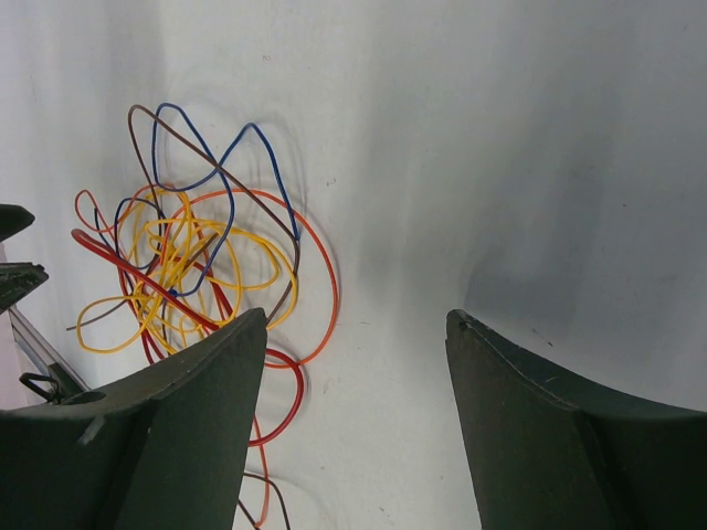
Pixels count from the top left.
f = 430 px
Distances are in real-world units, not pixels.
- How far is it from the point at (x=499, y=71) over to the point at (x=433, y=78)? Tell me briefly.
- Approximately 0.9 in.
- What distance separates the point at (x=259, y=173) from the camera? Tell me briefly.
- It's about 8.4 in away.
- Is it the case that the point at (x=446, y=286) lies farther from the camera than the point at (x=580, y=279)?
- Yes.
